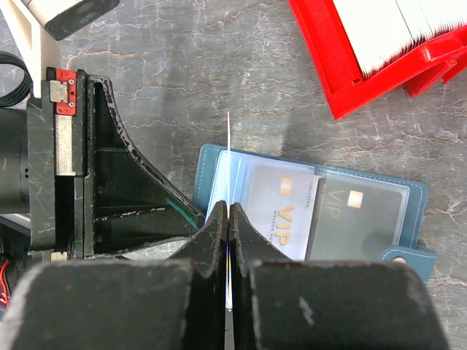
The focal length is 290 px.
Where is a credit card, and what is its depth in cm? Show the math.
Location: (282, 193)
Opposite edges: (246, 206), (312, 217)
Span in pixels = √((312 - 246)² + (217 - 206)²) = 67 px
Real span ≈ 4.7 cm
Depth = focal length × real span / span in pixels = 290 × 4.7 / 67 = 20.3 cm
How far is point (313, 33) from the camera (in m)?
0.182
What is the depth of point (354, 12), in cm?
15.3
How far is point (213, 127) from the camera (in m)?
0.238
